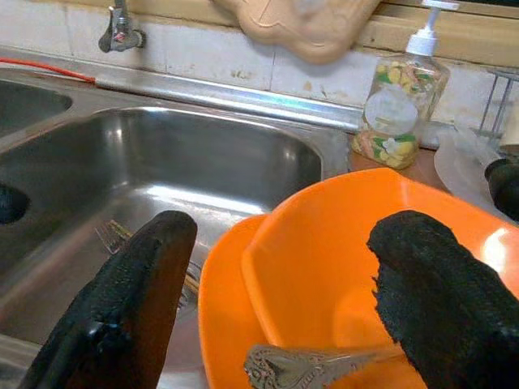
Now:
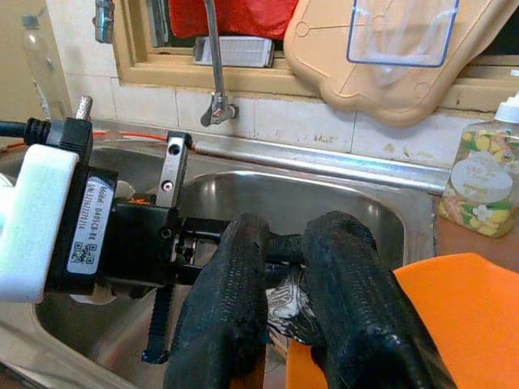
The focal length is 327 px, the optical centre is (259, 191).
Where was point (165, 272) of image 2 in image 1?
moved
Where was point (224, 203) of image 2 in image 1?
[132, 142]
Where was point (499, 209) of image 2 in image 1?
[405, 141]
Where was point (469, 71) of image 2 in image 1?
[383, 10]
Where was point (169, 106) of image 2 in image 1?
[58, 28]
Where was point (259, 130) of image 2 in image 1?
[171, 62]
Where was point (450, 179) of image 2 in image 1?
[364, 114]
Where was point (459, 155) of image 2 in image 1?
[372, 90]
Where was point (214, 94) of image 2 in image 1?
[113, 10]
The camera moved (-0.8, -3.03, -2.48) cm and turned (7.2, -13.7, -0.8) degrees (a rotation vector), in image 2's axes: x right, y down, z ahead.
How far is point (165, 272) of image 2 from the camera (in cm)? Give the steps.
Same point in image 1: it moved, so can't triangulate
Estimated depth ≈ 15.6 cm
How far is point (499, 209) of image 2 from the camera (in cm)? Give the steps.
Same point in image 1: (405, 141)
Lens distortion: small
Corrected for the turn = (405, 141) rotated by (-7.2, 13.7, 0.8) degrees = (510, 181)
Disparity in y = 181 - 209 = -28 px
Pixels from centre = 181 - 191 = -10 px
Depth = (focal length · move down - pixels from centre · move ahead) / disparity = (327 · (-3.03) - (-10) · (-2.48)) / (-28) = (-990.81 - 24.8) / (-28) = -1015.61 / (-28) = 36.3 cm
